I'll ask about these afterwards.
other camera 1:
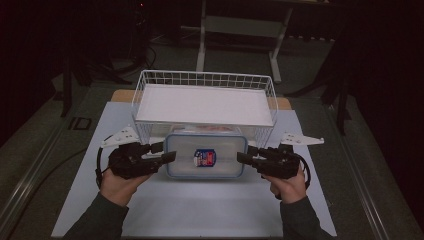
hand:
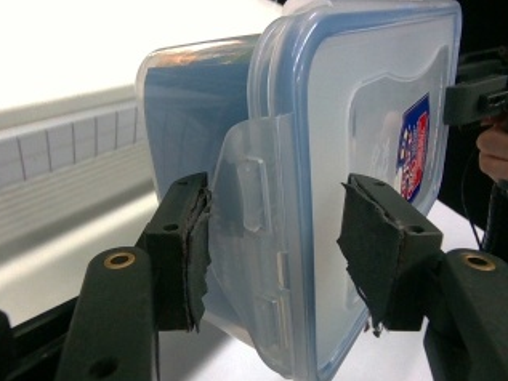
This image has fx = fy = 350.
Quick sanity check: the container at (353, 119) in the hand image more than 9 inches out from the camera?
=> No.
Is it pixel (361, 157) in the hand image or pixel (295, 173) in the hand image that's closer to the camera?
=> Pixel (295, 173) in the hand image.
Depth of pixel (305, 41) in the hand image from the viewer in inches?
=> 3.6 inches.
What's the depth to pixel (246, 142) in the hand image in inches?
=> 3.9 inches.
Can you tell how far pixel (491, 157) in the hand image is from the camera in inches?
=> 11.1 inches.
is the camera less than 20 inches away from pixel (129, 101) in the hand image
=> Yes.
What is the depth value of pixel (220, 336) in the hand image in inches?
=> 11.6 inches.
